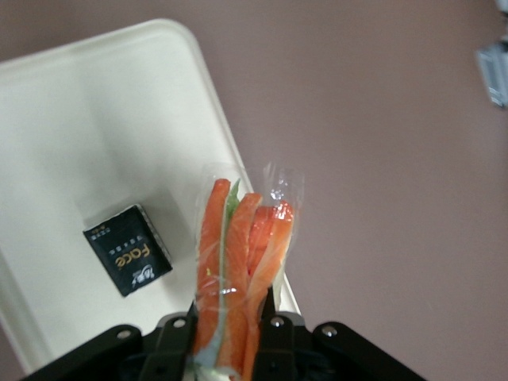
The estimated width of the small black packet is 5.5 cm.
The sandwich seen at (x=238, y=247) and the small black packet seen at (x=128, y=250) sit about 19.3 cm from each other.
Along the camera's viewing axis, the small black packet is 28.8 cm out.
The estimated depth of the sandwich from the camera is 13.6 cm.
